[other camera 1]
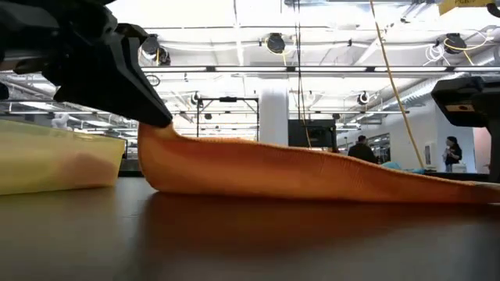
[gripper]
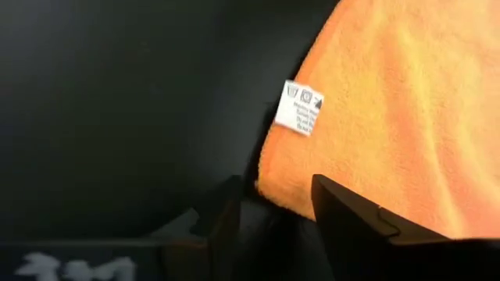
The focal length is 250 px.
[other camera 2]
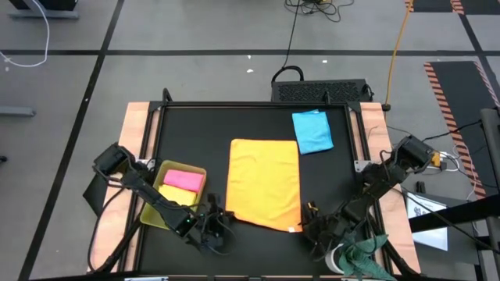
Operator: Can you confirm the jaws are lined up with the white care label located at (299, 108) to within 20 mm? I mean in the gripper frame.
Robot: no
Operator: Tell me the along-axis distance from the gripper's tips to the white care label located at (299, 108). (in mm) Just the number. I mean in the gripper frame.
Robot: 20
